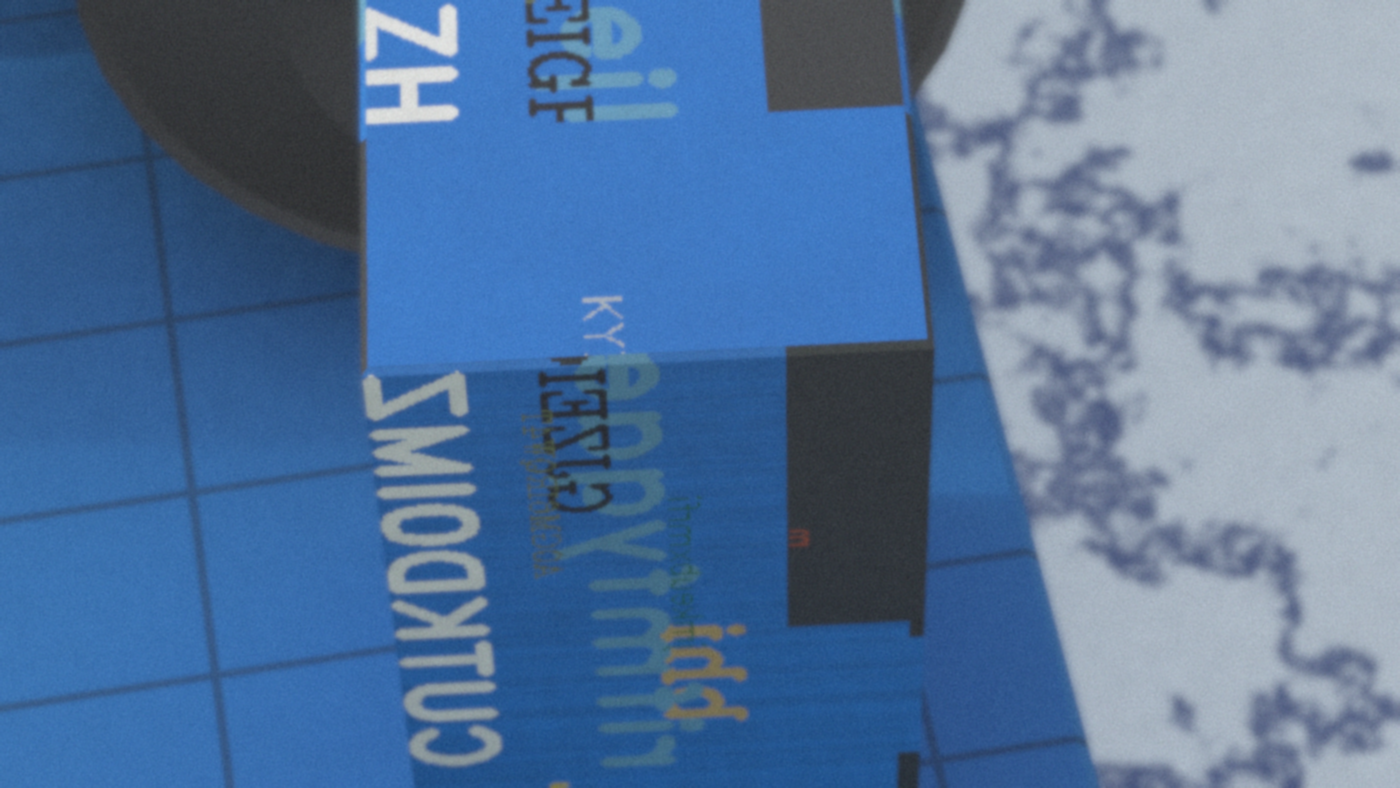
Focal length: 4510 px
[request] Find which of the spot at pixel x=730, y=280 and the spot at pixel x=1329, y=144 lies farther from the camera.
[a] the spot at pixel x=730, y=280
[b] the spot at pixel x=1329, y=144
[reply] b
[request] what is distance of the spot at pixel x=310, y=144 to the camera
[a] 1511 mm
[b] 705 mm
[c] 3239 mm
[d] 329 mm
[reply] b
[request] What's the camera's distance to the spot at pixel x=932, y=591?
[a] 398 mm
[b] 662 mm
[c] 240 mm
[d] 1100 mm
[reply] b
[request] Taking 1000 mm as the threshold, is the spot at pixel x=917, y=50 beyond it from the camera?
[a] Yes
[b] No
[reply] b
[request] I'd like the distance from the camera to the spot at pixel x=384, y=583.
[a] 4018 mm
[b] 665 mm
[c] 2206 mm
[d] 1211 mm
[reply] b
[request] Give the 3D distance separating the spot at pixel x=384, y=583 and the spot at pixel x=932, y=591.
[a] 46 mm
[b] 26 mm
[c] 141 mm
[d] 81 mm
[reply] d
